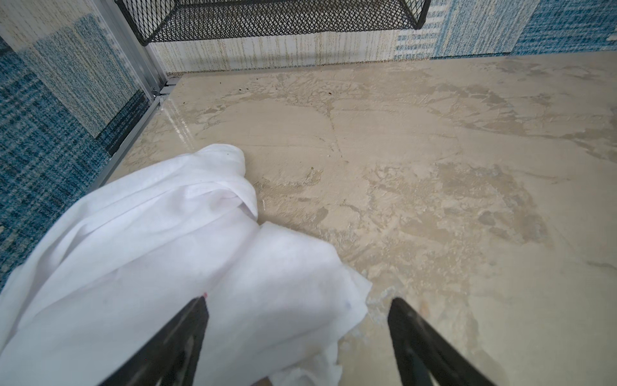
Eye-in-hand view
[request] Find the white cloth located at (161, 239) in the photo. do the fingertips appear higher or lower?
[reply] lower
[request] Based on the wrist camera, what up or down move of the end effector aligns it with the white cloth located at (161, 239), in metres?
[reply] 0.003 metres up
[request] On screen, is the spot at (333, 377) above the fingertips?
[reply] no
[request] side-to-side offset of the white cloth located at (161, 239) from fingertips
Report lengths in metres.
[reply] 0.080 metres to the left
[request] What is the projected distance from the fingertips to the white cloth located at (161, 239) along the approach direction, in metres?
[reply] 0.042 metres
